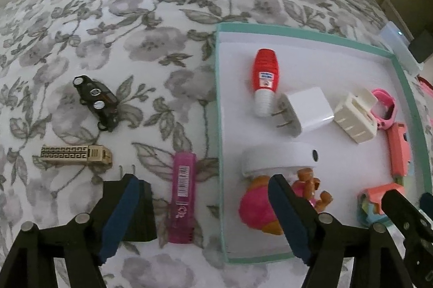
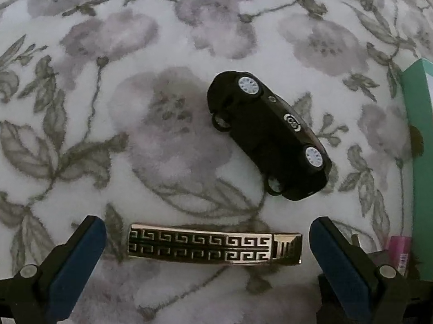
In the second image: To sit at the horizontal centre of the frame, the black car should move left.
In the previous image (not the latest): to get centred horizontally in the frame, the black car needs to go right.
